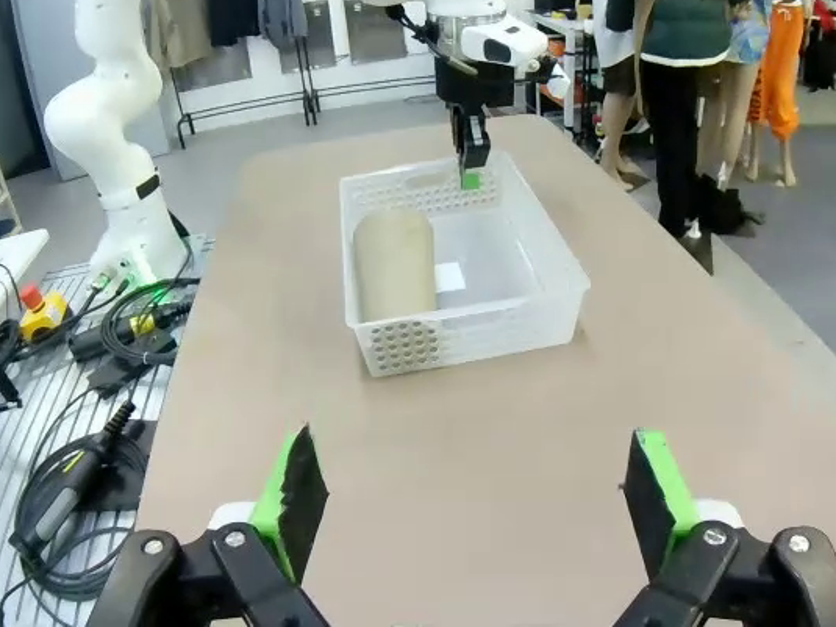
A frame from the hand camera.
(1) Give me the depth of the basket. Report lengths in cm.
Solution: 70.4
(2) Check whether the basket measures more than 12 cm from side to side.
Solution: yes
